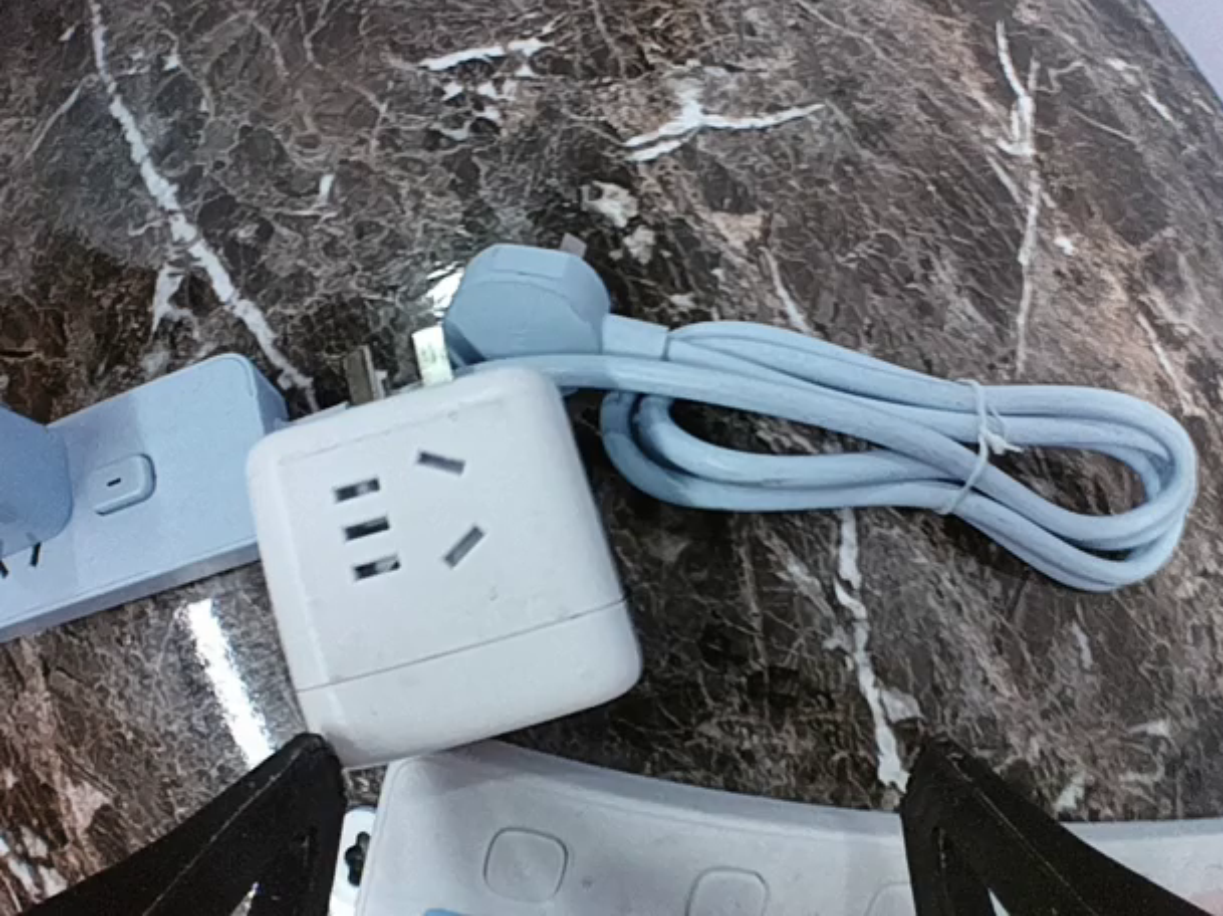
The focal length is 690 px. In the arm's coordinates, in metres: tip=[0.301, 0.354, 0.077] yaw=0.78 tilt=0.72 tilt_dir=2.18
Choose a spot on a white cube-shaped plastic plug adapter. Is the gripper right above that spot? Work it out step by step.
White cube-shaped plastic plug adapter: pixel (448, 603)
Where the gripper would land: (591, 723)
Gap right in the image ≈ -0.027 m
Gap up in the image ≈ 0.028 m
Image right, in the arm's axes = (cos(yaw), sin(yaw)) = (cos(0.78), sin(0.78)) = (0.711, 0.703)
Image up, in the arm's axes = (-sin(yaw), cos(yaw)) = (-0.703, 0.711)
Move = gap right × image right + gap up × image up = -0.027 × (0.711, 0.703) + 0.028 × (-0.703, 0.711) = (-0.039, 0.001) m
New position = tip + move = (0.301, 0.354) + (-0.039, 0.001) = (0.262, 0.355) m
Length of the move = √((-0.039)² + 0.001²) = 0.039 m
Lined up (within 0.02 m)? 0.039 ≥ 0.02, so no
